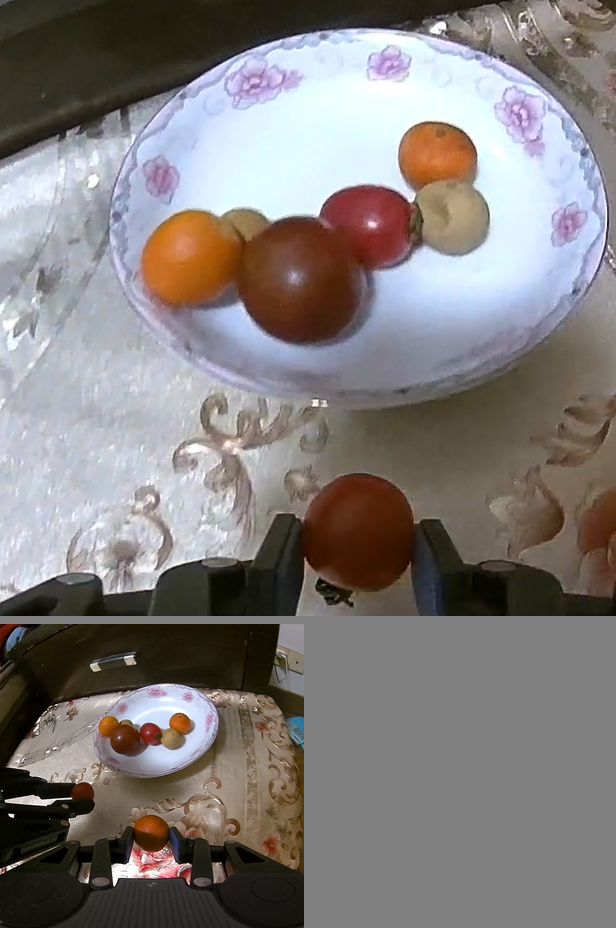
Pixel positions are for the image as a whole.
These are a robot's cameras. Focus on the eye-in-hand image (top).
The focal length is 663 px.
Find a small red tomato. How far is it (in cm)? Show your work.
Position in the image: (358, 532)
Opposite edges: (350, 590), (367, 474)
Apparent size = sqrt((367 - 350)^2 + (590 - 474)^2) = 117 px
Real size ≈ 2.6 cm
Depth = focal length * real size / apparent size = 663 * 2.6 / 117 = 14.7 cm
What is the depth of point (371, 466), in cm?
21.7
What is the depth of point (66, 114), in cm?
27.2
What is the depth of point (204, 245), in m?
0.204
